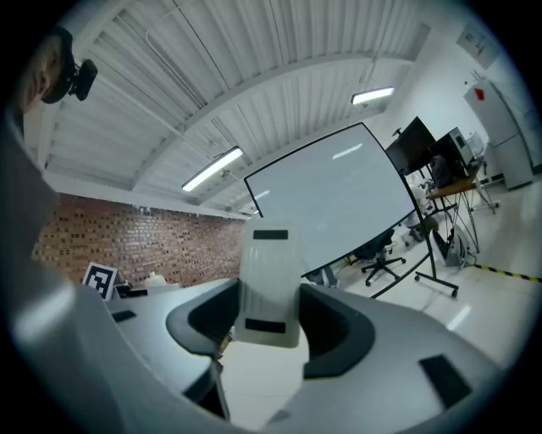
<question>Where along the depth axis is the spot at pixel [174, 200], counting from the camera in centimeters?</question>
<answer>About 253 cm</answer>
<question>How far away from the viewer does the spot at pixel [228, 276] sit in centimeters?</question>
<answer>About 294 cm</answer>
<question>The spot at pixel [201, 268] — depth in centimeters?</question>
<answer>About 232 cm</answer>
<question>the depth at the spot at pixel [312, 130] in centimeters?</question>
<answer>About 267 cm</answer>
